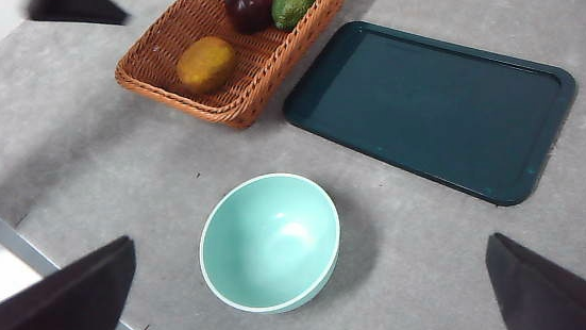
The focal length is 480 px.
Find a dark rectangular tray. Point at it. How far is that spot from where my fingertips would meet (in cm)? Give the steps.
Where the fingertips would meet: pixel (314, 250), depth ≈ 12.3 cm
Dark rectangular tray: pixel (468, 119), depth ≈ 47.3 cm
Ahead = object depth - fingertip depth = 47.3 - 12.3 = 35.0 cm
Right of the fingertips ≈ 15.4 cm
Down from the fingertips ≈ -4.5 cm
Straight-line distance = √(ahead² + right² + down²) = √(35.0² + 15.4² + (-4.5)²) = 38.5 cm
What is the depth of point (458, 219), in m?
0.42
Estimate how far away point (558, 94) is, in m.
0.46
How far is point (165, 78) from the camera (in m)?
0.60
